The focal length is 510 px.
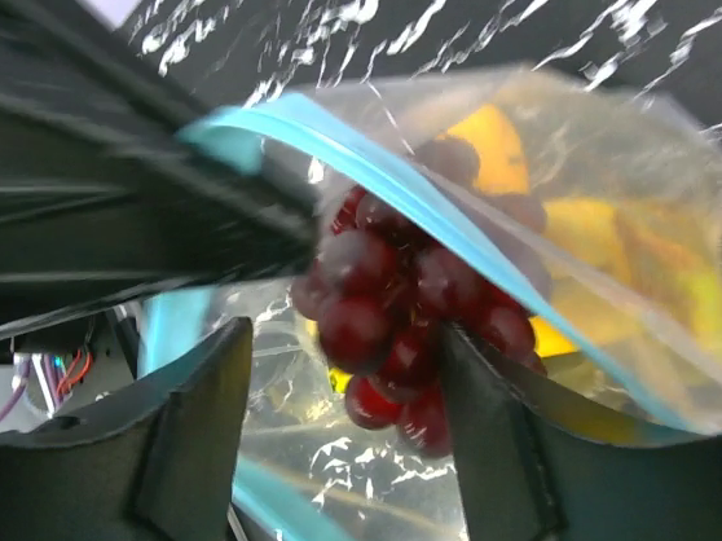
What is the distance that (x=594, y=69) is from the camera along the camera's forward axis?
30.2 cm

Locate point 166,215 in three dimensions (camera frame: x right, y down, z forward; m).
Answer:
(-0.032, -0.009, 0.083)

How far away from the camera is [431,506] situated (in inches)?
11.81

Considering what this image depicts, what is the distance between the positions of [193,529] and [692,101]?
0.313 metres

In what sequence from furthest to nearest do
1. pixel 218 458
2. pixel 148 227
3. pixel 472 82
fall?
pixel 472 82, pixel 218 458, pixel 148 227

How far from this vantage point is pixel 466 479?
11.7cm

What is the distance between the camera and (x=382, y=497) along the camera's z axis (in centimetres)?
31.4

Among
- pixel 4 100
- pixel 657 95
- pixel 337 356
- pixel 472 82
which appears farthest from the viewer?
pixel 472 82

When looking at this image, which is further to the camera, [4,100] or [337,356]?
[337,356]

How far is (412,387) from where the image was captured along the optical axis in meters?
0.145

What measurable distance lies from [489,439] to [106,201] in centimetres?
8.0

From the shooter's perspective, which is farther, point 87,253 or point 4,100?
point 87,253

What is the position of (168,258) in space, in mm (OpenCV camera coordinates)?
(-35, -2, 91)

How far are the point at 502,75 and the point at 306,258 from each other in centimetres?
27.9

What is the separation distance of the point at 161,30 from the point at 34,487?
0.542 meters

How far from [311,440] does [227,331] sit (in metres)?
0.233

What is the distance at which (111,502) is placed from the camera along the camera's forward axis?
0.062 metres

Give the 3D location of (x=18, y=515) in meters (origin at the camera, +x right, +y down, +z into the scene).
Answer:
(-0.034, 0.025, 0.050)

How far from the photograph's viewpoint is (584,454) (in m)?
0.059

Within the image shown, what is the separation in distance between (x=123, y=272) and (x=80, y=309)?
0.011 meters

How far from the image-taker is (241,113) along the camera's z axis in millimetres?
78

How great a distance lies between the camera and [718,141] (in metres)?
0.268

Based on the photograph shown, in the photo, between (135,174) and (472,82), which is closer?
(135,174)
